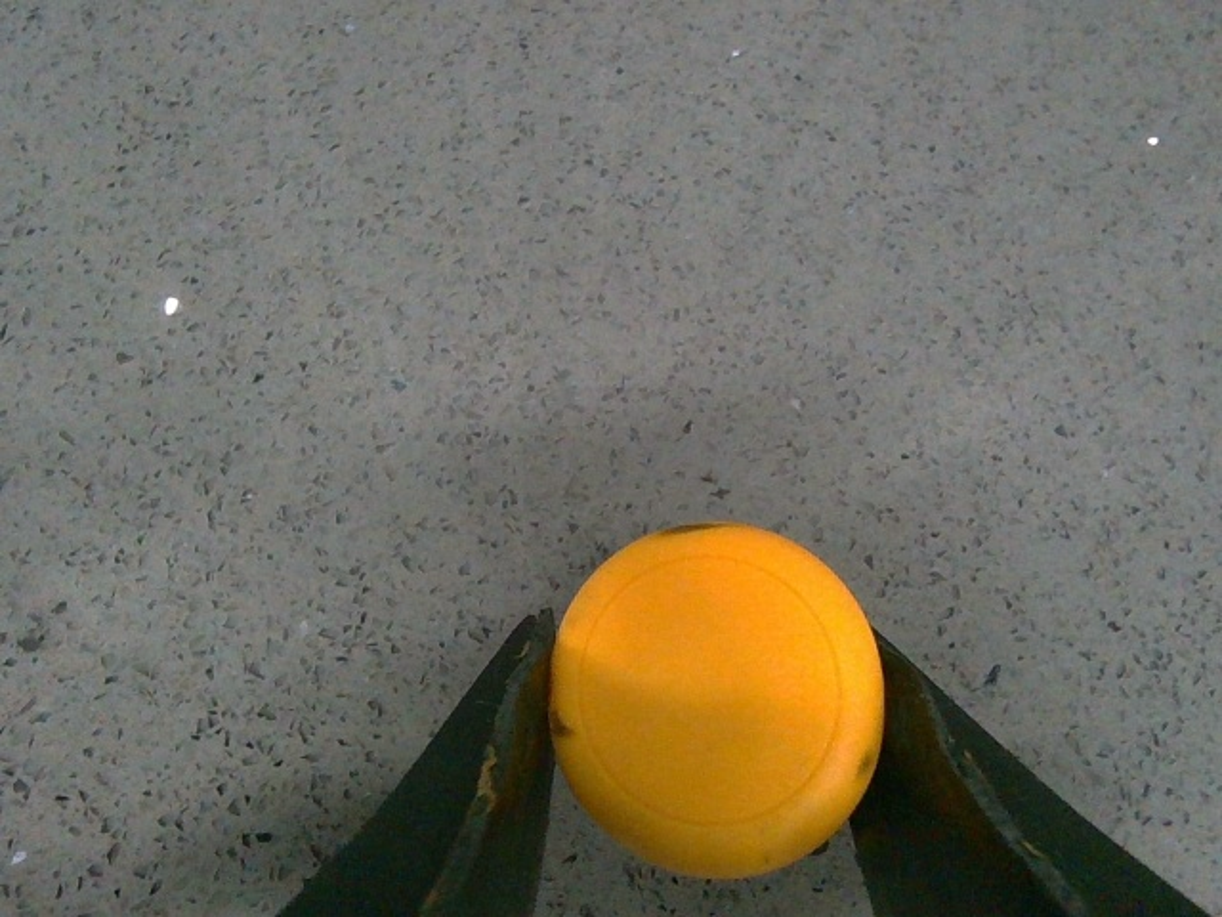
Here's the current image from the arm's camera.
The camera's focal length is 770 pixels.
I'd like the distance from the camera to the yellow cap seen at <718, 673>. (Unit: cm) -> 8.2 cm
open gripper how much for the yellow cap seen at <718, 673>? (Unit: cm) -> 3.5 cm
